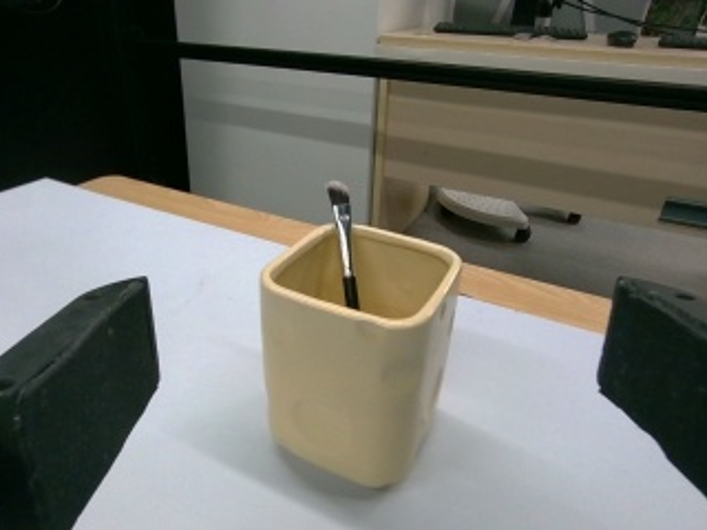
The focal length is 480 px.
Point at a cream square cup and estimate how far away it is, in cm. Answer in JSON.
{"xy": [354, 361], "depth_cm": 19.9}
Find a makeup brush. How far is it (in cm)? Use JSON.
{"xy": [336, 191], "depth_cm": 26.4}
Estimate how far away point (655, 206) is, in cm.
120.3
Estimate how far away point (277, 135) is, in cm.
165.4
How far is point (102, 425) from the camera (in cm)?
7.3
